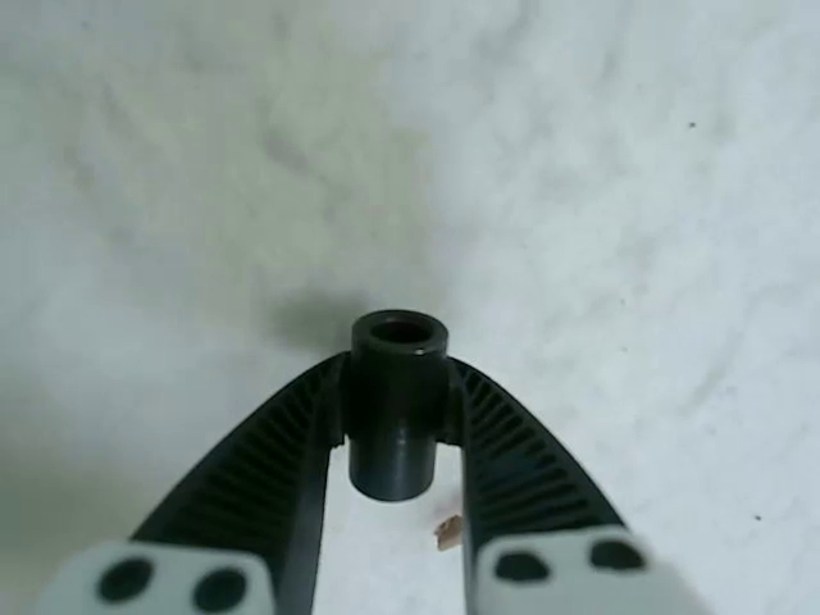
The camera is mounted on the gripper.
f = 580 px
### Would you mind estimating how wide the black cylindrical sleeve is in cm?
Around 1.9 cm.

### What's the biggest dimension of the black cylindrical sleeve in cm?
Around 4.2 cm.

### If I'm looking through this camera, how far away is the black cylindrical sleeve in cm?
Around 11.8 cm.

